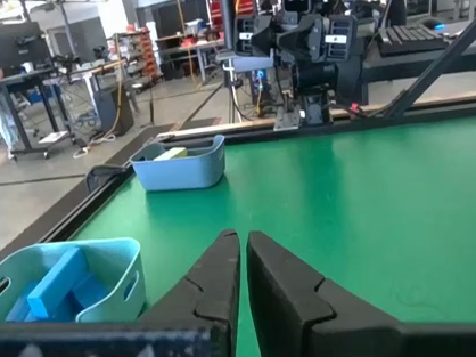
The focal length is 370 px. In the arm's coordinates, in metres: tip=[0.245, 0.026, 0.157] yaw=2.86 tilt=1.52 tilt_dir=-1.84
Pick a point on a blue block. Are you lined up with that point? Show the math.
Blue block: at (65, 274)
Going straight down, the gripper lands: below the picture
Gap right in the picture ≈ -0.172 m
Gap up in the picture ≈ 0.187 m
Picture right, in the arm's axes = (cos(yaw), sin(yaw)) = (cos(2.86), sin(2.86)) = (-0.961, 0.278)
Picture up, in the arm's axes = (-sin(yaw), cos(yaw)) = (-0.278, -0.961)
Move = gap right × picture right + gap up × picture up = -0.172 × (-0.961, 0.278) + 0.187 × (-0.278, -0.961) = (0.113, -0.228) m
Target = tip + move = (0.245, 0.026) + (0.113, -0.228) = (0.358, -0.202) m
Length of the move = √(0.113² + (-0.228)²) = 0.254 m
Lined up (within 0.02 m)? 0.254 ≥ 0.02, so no
